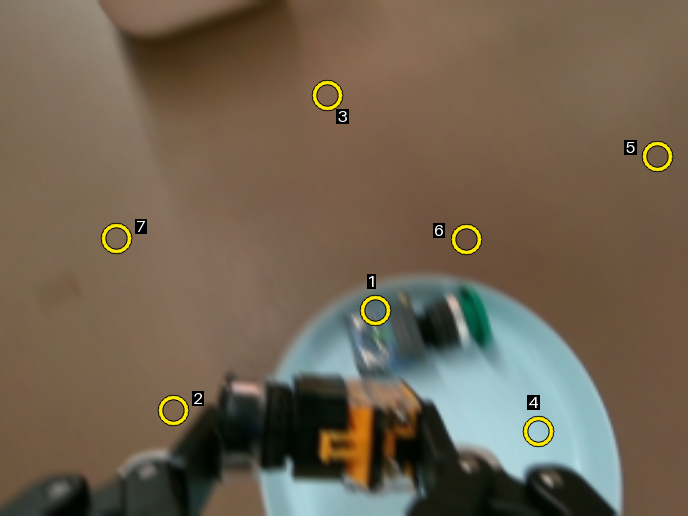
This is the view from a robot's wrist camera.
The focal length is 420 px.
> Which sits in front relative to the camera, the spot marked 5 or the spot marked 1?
spot marked 1
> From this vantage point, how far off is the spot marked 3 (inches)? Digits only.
14.4
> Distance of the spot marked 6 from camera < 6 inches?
no
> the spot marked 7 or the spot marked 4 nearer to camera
spot marked 4
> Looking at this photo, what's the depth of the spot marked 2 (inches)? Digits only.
9.9
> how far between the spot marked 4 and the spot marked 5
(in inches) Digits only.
8.9
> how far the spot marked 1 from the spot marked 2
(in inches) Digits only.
5.4
